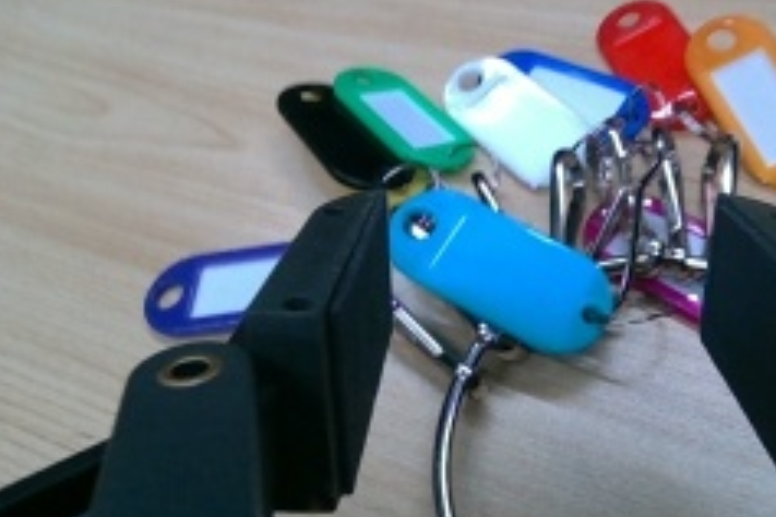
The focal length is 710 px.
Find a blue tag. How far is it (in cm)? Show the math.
Pixel: (482, 263)
Edge pixels: (477, 315), (522, 224)
Size in pixels = sqrt((522 - 477)**2 + (315 - 224)**2) = 102 px
Actual size ~ 2.0 cm
Depth = focal length * actual size / size in pixels = 710 * 2.0 / 102 = 13.9 cm
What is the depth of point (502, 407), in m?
0.141
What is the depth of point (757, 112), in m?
0.168
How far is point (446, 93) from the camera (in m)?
0.189
